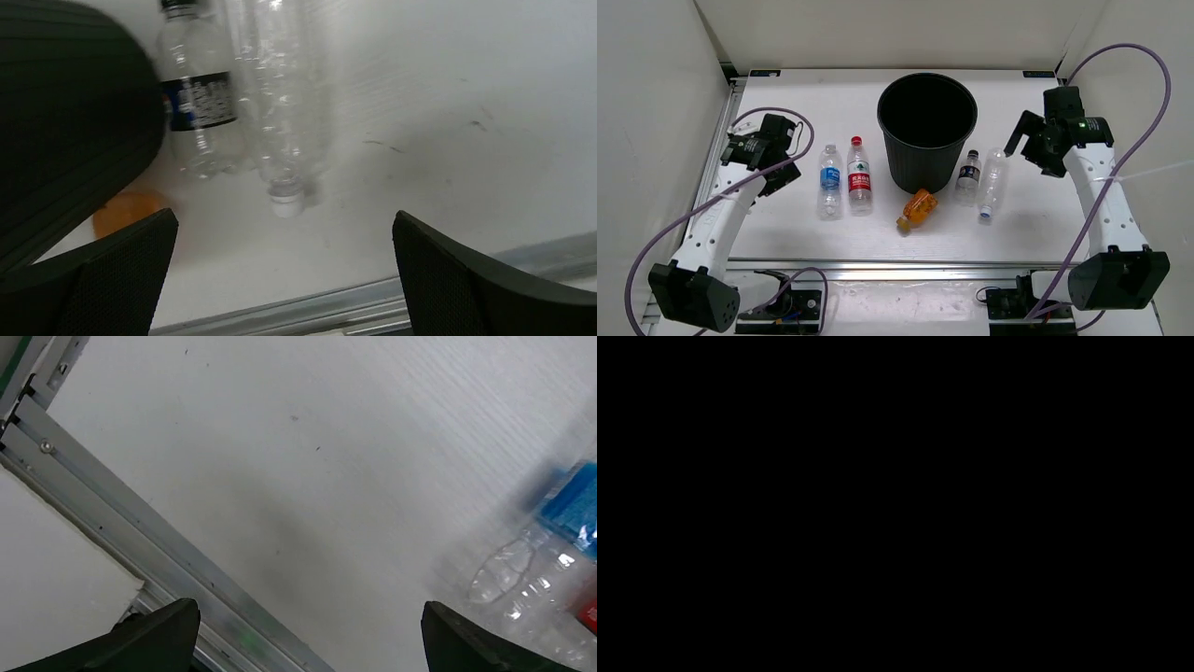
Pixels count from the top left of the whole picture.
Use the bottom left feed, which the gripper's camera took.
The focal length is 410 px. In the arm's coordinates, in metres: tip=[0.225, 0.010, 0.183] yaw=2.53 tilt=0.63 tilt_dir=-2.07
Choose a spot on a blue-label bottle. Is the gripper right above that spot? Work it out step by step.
Blue-label bottle: at (593, 524)
Where the gripper would land: (336, 527)
Error right in the image ~ 0.157 m
Error up in the image ~ 0.015 m
Image right, in the arm's axes = (cos(yaw), sin(yaw)) = (cos(2.53), sin(2.53)) = (-0.819, 0.574)
Image up, in the arm's axes = (-sin(yaw), cos(yaw)) = (-0.574, -0.819)
Move = error right * image right + error up * image up = 0.157 * (-0.819, 0.574) + 0.015 * (-0.574, -0.819) = (-0.137, 0.078) m
New position = tip + move = (0.225, 0.010) + (-0.137, 0.078) = (0.088, 0.088) m
Length of the move = sqrt((-0.137)**2 + 0.078**2) = 0.158 m
Lined up (within 0.02 m)? 0.158 >= 0.02, so no
